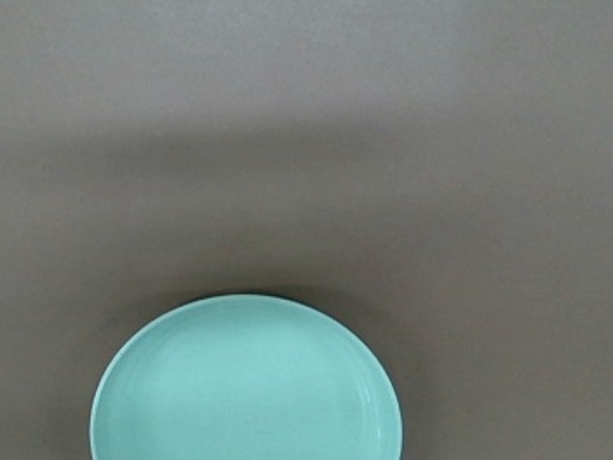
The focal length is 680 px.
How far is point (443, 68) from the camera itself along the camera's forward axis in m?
0.402

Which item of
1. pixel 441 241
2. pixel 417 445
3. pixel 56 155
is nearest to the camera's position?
pixel 56 155

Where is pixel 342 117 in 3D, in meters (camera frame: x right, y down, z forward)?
(0.021, -0.067, 0.405)

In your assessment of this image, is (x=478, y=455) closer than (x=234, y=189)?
No

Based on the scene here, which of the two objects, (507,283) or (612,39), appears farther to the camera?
(507,283)

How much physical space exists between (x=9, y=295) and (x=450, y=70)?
306 mm

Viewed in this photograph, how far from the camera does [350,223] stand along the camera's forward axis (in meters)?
0.423

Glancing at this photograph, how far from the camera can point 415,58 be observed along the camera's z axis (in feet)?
1.310

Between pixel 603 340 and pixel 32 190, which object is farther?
pixel 603 340

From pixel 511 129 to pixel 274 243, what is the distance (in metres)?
0.158

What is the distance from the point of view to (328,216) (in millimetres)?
420

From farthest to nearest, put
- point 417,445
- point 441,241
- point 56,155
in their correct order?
1. point 417,445
2. point 441,241
3. point 56,155

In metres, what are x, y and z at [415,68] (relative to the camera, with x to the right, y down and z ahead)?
(0.063, -0.095, 0.401)

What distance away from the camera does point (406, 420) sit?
46.1 centimetres

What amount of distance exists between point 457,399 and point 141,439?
21.1 cm

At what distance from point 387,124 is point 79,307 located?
0.738 ft

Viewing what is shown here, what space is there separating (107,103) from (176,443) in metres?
0.227

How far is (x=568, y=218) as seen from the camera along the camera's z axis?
1.415 ft

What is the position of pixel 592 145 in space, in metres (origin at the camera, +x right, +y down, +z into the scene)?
(0.172, -0.051, 0.420)

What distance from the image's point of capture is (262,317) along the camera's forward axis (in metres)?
0.427

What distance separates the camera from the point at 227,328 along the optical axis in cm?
42.8

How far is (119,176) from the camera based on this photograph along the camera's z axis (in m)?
0.404

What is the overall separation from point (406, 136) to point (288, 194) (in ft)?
0.259
